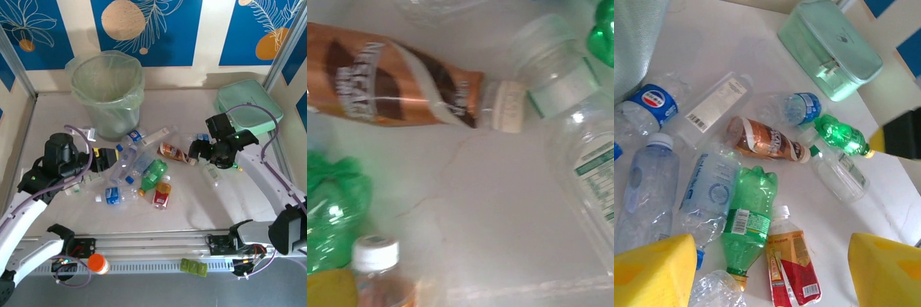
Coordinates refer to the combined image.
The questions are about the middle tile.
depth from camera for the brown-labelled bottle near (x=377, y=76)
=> 7.8 in
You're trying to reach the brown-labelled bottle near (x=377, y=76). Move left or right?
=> left
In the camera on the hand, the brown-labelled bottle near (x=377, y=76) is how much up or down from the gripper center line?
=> up 1.2 in
